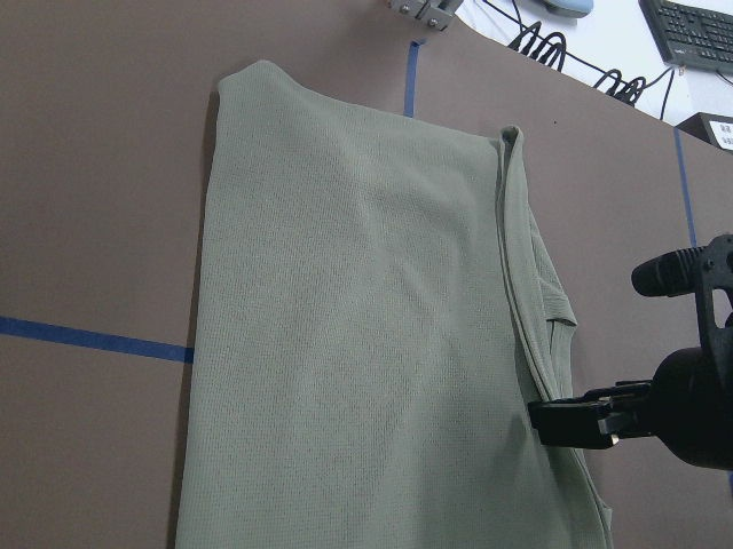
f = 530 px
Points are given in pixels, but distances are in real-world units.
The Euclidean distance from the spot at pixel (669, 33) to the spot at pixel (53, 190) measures 1042mm.
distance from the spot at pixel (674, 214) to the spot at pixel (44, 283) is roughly 654mm
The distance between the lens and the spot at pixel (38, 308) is 319mm.
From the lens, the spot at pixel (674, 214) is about 641mm away.
